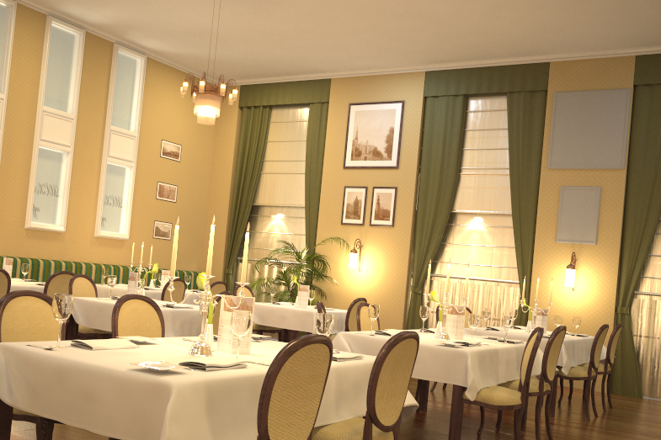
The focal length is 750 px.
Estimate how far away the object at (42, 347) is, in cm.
313.0
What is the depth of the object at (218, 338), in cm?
417.6
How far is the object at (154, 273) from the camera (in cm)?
1062.4
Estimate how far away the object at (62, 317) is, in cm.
320.3
